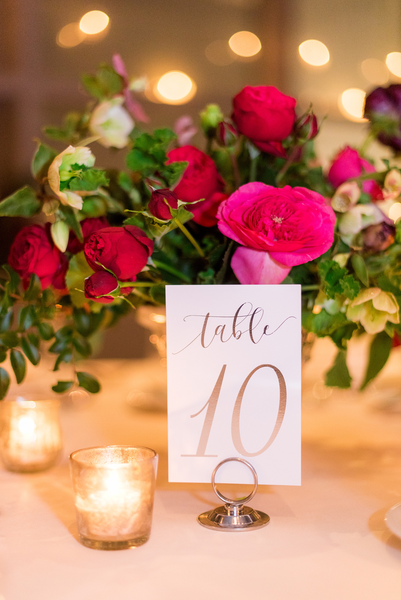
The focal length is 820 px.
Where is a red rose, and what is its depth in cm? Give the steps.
Pixel: (264, 117)
Edge pixels: (246, 86), (285, 155)
Apparent span = √((285 − 246)² + (155 − 86)²) = 79 px
True span ≈ 6.4 cm
Distance = focal length × true span ÷ apparent span = 820 × 6.4 ÷ 79 = 66.4 cm
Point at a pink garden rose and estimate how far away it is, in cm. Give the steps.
Pixel: (275, 230)
Edge pixels: (224, 234), (335, 218)
Apparent span = √((335 − 224)² + (234 − 218)²) = 112 px
True span ≈ 8.2 cm
Distance = focal length × true span ÷ apparent span = 820 × 8.2 ÷ 112 = 60.0 cm
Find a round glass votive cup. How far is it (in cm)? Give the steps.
Pixel: (114, 495)
Edge pixels: (113, 549), (115, 445)
Apparent span = √((115 − 113)² + (549 − 445)²) = 104 px
True span ≈ 7.1 cm
Distance = focal length × true span ÷ apparent span = 820 × 7.1 ÷ 104 = 56.0 cm
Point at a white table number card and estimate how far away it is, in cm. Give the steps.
Pixel: (234, 382)
Edge pixels: (232, 287), (238, 483)
Apparent span = √((238 − 232)² + (483 − 287)²) = 196 px
True span ≈ 14.8 cm
Distance = focal length × true span ÷ apparent span = 820 × 14.8 ÷ 196 = 61.9 cm
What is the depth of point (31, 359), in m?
0.685
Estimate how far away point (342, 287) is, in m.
0.631
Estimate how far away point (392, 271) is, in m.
0.665
